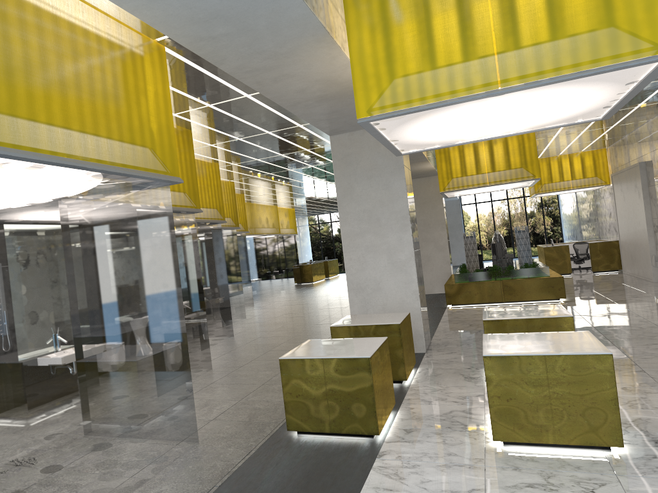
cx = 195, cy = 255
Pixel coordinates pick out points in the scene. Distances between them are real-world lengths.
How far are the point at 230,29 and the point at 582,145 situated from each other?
79.9 ft

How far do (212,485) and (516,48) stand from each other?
5.96m

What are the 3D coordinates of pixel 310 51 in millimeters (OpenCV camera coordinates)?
(1575, -2793, 7508)

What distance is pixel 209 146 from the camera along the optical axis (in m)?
15.6

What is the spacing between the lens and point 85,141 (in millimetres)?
6292

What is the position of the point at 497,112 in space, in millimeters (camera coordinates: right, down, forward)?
(3863, -1830, 7020)

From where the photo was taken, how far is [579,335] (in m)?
7.18

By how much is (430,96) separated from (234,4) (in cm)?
246

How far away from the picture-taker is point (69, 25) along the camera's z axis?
625 cm

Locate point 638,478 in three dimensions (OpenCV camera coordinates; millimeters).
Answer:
(4456, 2259, 5531)

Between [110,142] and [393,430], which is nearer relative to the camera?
[110,142]

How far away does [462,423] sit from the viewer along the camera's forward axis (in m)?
7.67

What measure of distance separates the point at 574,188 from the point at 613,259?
376 cm

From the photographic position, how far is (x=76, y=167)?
20.2 feet

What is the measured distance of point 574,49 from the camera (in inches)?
222

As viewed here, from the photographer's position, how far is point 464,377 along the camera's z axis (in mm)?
10130

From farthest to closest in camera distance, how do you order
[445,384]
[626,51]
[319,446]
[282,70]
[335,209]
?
[335,209], [445,384], [282,70], [319,446], [626,51]

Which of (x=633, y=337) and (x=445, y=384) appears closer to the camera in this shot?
(x=445, y=384)

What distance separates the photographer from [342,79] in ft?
29.5

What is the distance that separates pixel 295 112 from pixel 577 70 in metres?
5.53

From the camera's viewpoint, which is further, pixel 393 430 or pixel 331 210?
pixel 331 210

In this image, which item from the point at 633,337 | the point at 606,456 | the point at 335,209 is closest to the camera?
the point at 606,456

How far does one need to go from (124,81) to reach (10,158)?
242cm
